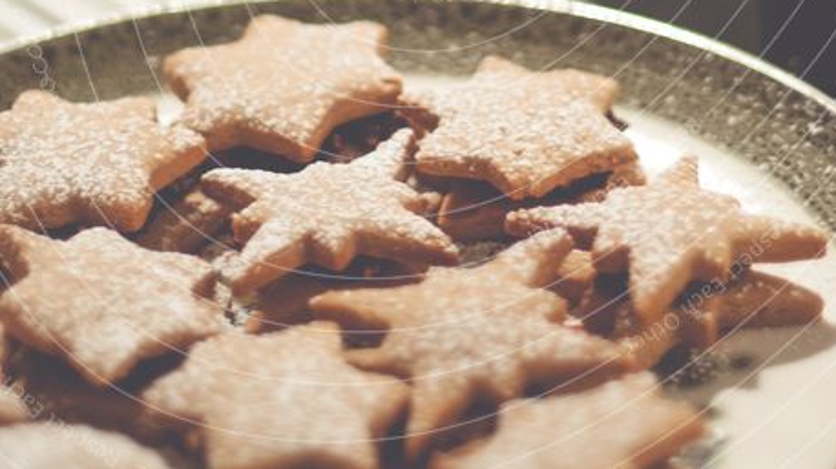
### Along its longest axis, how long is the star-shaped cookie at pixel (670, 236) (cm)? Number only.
7

